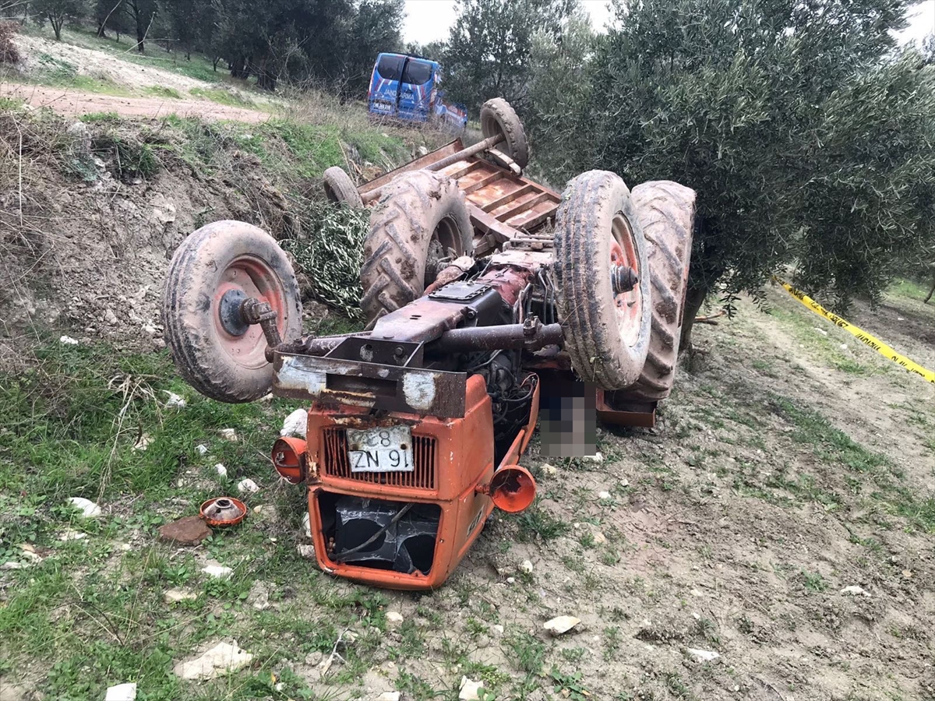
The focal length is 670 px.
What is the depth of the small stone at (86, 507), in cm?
329.5
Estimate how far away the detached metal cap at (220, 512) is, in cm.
336.7
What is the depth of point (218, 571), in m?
3.000
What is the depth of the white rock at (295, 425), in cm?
395.7
